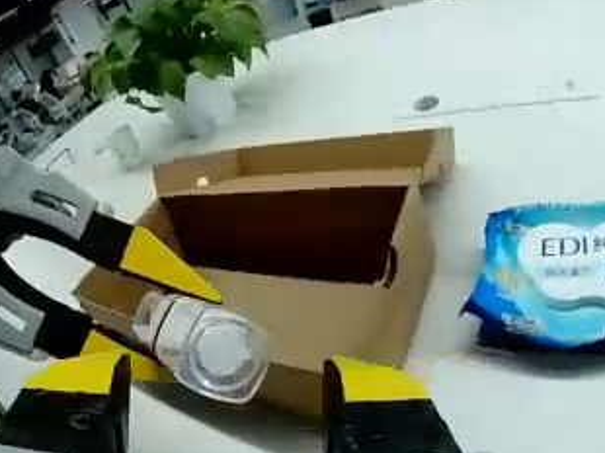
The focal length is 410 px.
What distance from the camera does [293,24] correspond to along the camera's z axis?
4481 millimetres

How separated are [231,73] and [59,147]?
1.078m

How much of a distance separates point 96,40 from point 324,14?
12.327ft

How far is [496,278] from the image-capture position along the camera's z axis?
259 millimetres

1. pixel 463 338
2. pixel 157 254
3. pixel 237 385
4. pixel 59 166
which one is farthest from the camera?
pixel 59 166

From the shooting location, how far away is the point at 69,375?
0.267 feet

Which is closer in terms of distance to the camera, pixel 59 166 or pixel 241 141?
pixel 241 141

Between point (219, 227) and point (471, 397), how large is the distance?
11.45 inches

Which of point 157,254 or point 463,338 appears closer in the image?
point 157,254

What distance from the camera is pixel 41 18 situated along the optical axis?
4.883 meters

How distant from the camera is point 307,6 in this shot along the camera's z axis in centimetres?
431.9

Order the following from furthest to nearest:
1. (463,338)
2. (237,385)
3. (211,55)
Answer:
(211,55) > (463,338) > (237,385)

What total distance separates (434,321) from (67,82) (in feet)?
20.603

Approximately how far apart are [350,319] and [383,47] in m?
0.648

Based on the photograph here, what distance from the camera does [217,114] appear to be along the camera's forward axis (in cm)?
79.0

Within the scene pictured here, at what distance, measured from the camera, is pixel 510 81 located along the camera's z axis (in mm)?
501

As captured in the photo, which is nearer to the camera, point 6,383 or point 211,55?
point 6,383

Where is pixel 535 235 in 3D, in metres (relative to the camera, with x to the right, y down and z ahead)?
(0.175, 0.013, 0.275)

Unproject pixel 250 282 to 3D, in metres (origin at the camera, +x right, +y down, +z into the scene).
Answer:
(-0.051, 0.057, 0.415)

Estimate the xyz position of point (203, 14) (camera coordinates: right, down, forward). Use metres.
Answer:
(-0.164, -0.370, 0.641)

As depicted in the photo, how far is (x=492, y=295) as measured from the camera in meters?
0.248

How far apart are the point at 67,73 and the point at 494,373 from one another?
6.400m

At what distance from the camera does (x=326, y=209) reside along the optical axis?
1.117 feet
